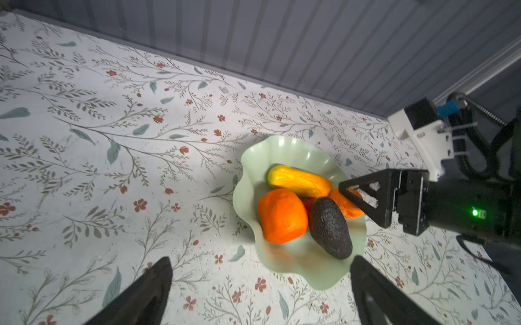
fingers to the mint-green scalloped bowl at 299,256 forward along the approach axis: 12.4 centimetres
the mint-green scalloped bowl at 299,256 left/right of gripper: right
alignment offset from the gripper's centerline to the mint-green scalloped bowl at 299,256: 6.0 centimetres to the right; 15.4 centimetres down
